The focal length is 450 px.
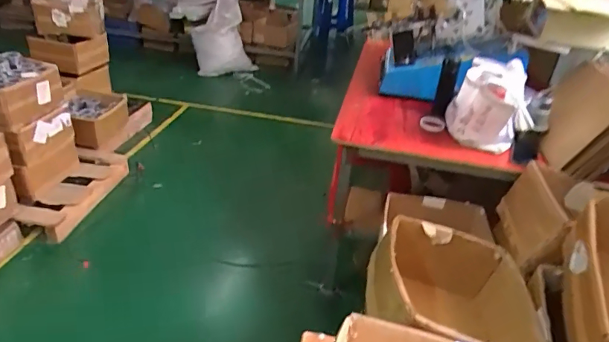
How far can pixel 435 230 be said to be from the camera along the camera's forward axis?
3.642 feet

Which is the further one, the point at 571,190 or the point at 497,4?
the point at 497,4

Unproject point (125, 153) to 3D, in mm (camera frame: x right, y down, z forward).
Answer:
(-953, -93, 2414)

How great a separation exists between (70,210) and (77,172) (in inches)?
9.58

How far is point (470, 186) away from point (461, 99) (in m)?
0.417

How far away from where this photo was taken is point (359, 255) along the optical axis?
1.745 m

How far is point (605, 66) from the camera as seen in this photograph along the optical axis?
1411 mm

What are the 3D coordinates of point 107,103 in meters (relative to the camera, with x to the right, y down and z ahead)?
(-1.034, -0.354, 2.382)

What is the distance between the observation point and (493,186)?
1.668 m

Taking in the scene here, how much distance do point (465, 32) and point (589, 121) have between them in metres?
0.545

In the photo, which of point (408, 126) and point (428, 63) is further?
point (428, 63)

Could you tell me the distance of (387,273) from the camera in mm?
954

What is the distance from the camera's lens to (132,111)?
267.1cm

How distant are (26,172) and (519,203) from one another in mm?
1844

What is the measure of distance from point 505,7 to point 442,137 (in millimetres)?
627

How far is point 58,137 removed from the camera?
1.992 meters

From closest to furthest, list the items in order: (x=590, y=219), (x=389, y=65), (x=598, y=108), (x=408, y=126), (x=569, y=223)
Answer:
1. (x=590, y=219)
2. (x=569, y=223)
3. (x=598, y=108)
4. (x=408, y=126)
5. (x=389, y=65)

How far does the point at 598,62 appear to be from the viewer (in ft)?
4.729

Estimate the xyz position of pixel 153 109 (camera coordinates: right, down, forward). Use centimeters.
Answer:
(-90.6, -36.9, 272.5)

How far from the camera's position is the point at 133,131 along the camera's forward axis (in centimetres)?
257.9

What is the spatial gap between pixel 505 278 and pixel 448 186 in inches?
26.11

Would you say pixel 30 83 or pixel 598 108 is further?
pixel 30 83

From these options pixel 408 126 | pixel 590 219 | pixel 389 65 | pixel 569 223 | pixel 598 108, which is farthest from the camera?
pixel 389 65
